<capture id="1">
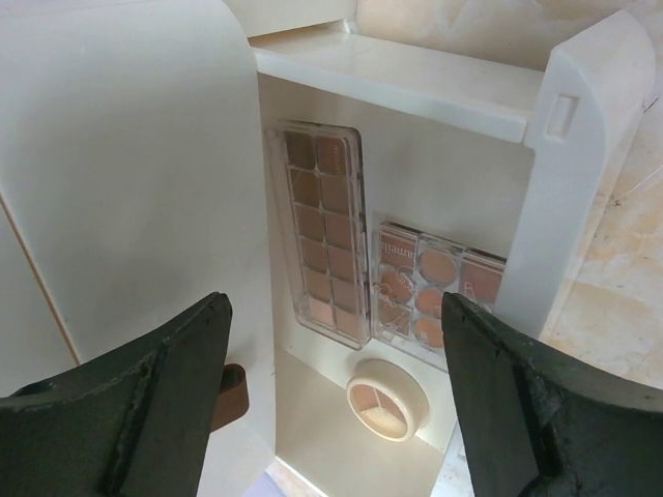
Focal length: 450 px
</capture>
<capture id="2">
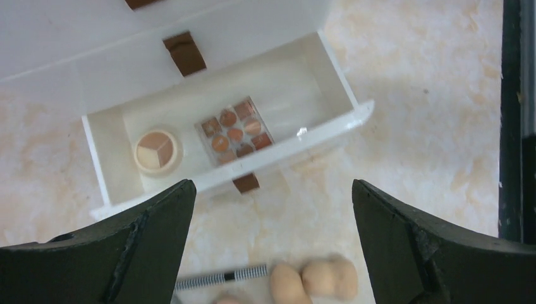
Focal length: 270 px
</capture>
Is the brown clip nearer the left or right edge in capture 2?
left
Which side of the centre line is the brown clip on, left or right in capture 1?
left
